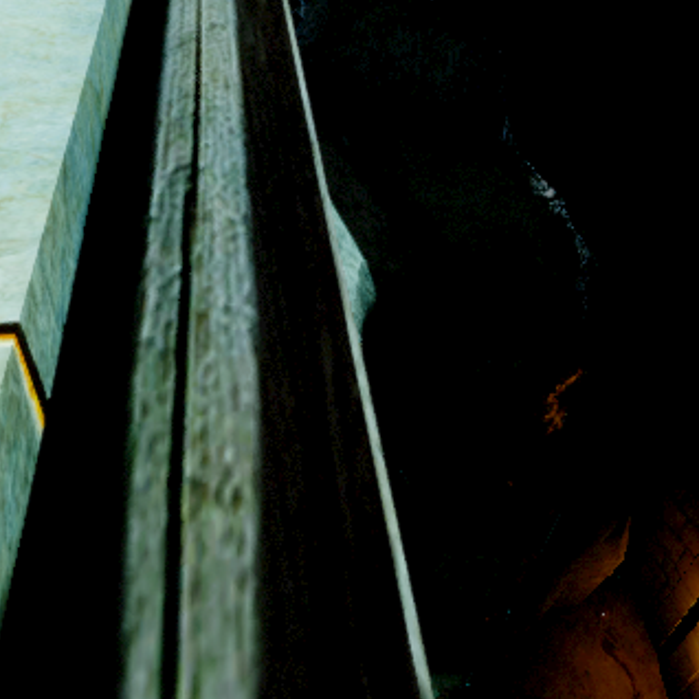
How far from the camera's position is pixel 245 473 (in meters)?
1.04

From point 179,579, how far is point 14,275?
458 millimetres

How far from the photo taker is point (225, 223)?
1.41m

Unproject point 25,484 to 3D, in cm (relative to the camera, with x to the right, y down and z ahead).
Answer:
(-39, 16, 100)

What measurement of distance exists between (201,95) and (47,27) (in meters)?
0.34

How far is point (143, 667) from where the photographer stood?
2.88 ft

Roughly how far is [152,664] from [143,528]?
17 centimetres

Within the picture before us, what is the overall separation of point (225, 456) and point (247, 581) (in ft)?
0.61

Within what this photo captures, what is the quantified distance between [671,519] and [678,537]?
286mm

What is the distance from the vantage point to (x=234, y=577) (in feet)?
3.10

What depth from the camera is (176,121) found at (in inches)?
64.9

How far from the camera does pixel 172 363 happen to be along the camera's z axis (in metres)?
1.17

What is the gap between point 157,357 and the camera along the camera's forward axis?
118cm

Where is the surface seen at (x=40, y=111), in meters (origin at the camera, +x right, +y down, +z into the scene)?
(-0.54, -0.44, 1.32)

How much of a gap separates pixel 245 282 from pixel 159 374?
0.77 feet

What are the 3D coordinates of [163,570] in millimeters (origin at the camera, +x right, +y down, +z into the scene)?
(-212, 257, 951)

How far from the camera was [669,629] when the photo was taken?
12038mm

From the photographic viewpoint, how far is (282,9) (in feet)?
7.02
